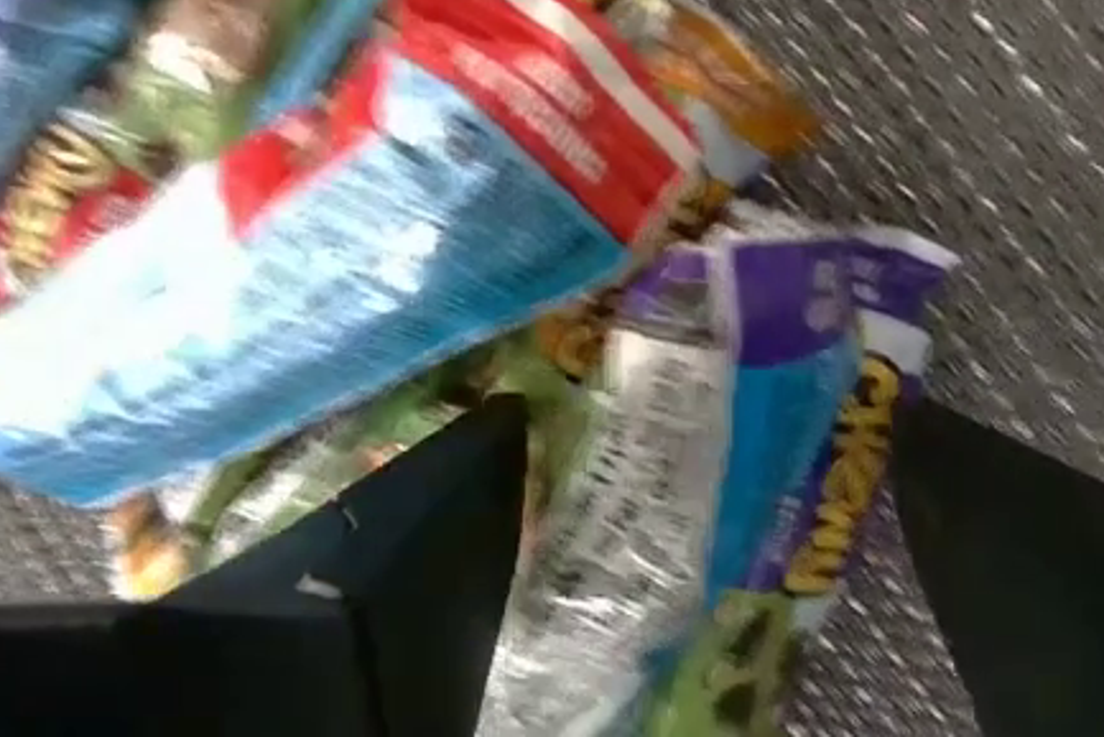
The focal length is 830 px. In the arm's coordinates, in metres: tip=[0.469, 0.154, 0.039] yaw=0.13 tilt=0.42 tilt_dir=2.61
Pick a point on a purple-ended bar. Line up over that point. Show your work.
Purple-ended bar: at (733, 485)
Spot straight below the gripper: (710, 429)
Gap right in the picture ≈ 0.007 m
Gap up in the picture ≈ -0.003 m
Picture right, in the arm's axes = (cos(yaw), sin(yaw)) = (cos(0.13), sin(0.13)) = (0.992, 0.130)
Picture up, in the arm's axes = (-sin(yaw), cos(yaw)) = (-0.130, 0.992)
Move = gap right · picture right + gap up · picture up = 0.007 · (0.992, 0.130) + (-0.003) · (-0.130, 0.992) = (0.007, -0.002) m
Target = tip + move = (0.469, 0.154) + (0.007, -0.002) = (0.476, 0.152) m
Distance to move = √(0.007² + (-0.002)²) = 0.007 m
Already lined up (within 0.02 m)? 0.007 < 0.02, so yes
